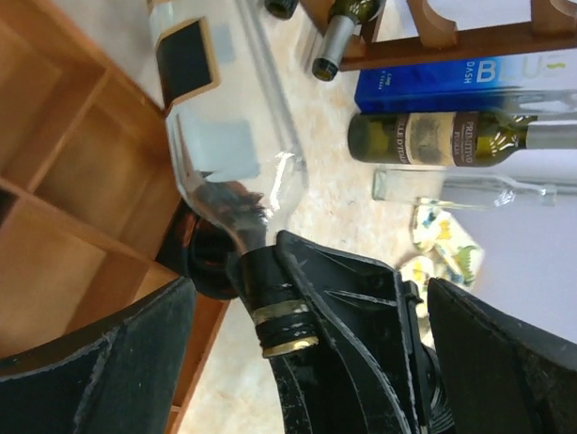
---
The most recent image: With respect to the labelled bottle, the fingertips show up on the left side of the frame.
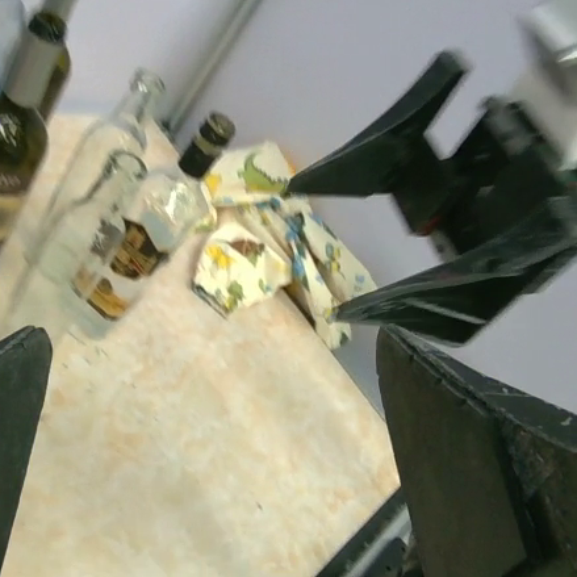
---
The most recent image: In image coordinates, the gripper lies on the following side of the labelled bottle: right.
